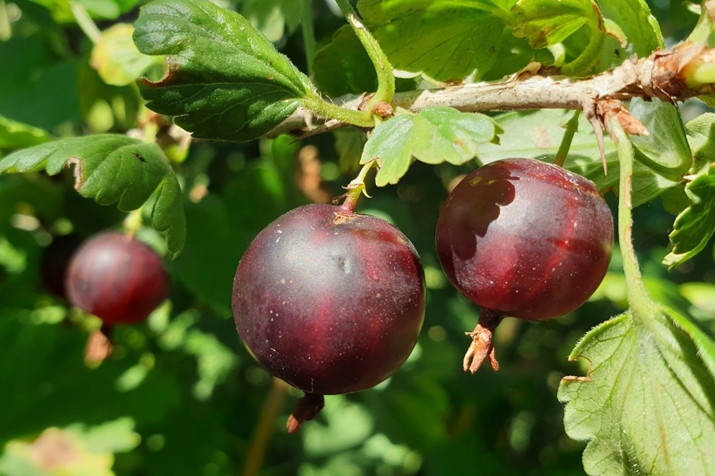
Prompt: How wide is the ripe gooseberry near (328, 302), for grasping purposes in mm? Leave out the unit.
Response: 19

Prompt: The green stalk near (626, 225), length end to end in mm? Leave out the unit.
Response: 21

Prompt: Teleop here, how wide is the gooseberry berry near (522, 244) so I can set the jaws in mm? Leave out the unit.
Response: 17

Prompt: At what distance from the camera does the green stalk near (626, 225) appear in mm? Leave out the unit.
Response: 95

